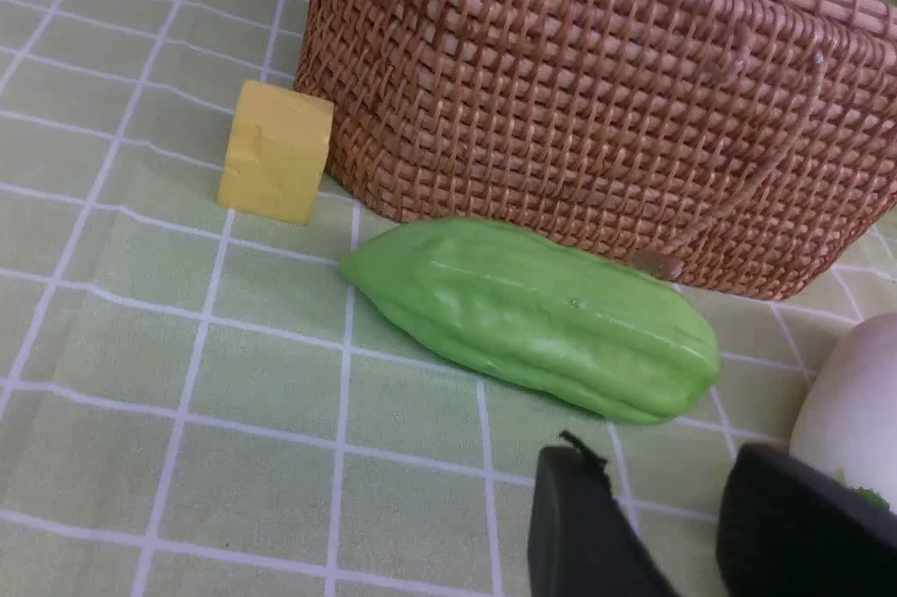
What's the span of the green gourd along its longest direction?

4.8 inches.

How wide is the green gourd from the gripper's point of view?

1.9 inches.

